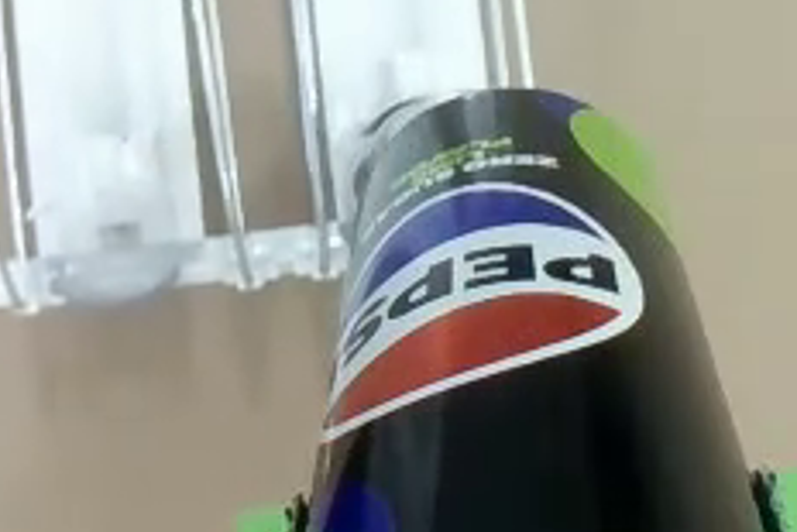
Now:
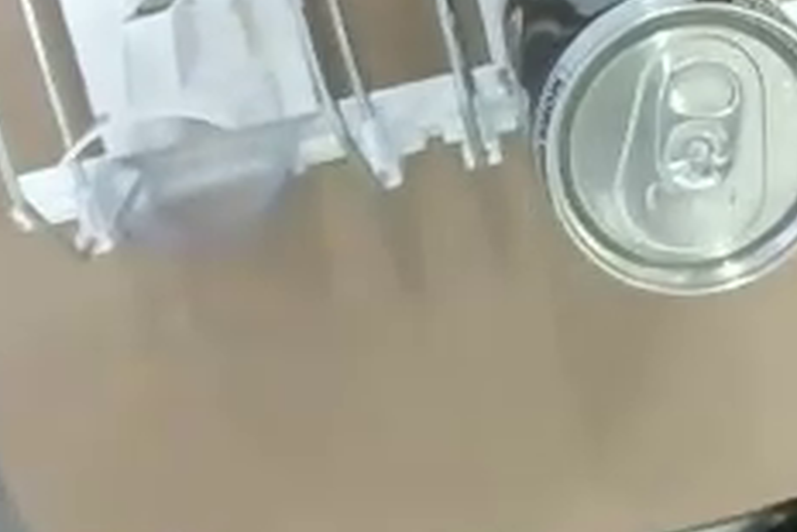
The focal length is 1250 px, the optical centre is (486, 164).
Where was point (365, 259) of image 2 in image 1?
[222, 366]
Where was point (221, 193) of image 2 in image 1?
[121, 294]
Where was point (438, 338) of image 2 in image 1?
[271, 439]
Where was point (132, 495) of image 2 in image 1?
out of view
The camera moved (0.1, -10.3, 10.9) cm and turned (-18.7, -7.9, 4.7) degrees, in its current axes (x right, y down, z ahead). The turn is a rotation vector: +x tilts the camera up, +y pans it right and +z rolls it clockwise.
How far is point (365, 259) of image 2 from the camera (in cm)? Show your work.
Match in image 1: (222, 366)
Lens distortion: small
With the camera's turn undone = (222, 366) rotated by (18.7, 7.9, -4.7) degrees = (400, -32)
Disparity in y = -32 - 259 = -291 px
Pixels from centre = -32 - 164 = -196 px
Depth = (focal length * move down - pixels from centre * move ahead) / disparity = (1250 * (-10.3) - (-196) * 10.9) / (-291) = (-12875 - (-2136.4)) / (-291) = -10738.6 / (-291) = 36.9 cm
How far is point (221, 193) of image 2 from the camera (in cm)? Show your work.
Match in image 1: (121, 294)
Lens distortion: too large to triangulate
Depth by eye ~ 35.6 cm
